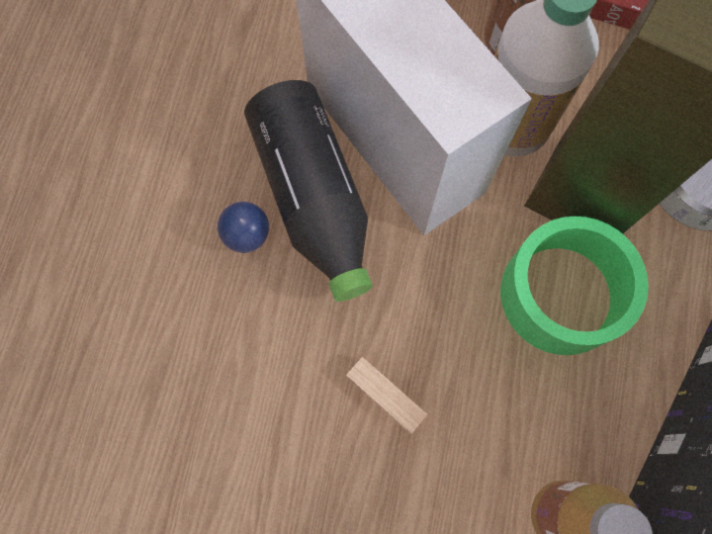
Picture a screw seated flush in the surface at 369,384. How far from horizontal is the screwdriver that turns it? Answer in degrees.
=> 90 degrees
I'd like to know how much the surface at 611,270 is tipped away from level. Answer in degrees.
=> 90 degrees
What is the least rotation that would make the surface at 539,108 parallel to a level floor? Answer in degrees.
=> 90 degrees
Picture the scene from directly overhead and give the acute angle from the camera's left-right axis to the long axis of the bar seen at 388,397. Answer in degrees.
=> 42 degrees
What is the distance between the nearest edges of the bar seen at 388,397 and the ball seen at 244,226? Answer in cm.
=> 11.5 centimetres
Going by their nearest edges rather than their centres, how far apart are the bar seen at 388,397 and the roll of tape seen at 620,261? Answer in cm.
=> 9.5 centimetres
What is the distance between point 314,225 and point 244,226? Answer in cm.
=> 5.8 centimetres
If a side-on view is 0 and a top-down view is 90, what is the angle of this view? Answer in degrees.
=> 74 degrees
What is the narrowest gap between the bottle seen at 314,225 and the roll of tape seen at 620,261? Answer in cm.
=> 10.0 centimetres
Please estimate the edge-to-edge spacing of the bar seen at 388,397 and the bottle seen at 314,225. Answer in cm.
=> 4.4 centimetres
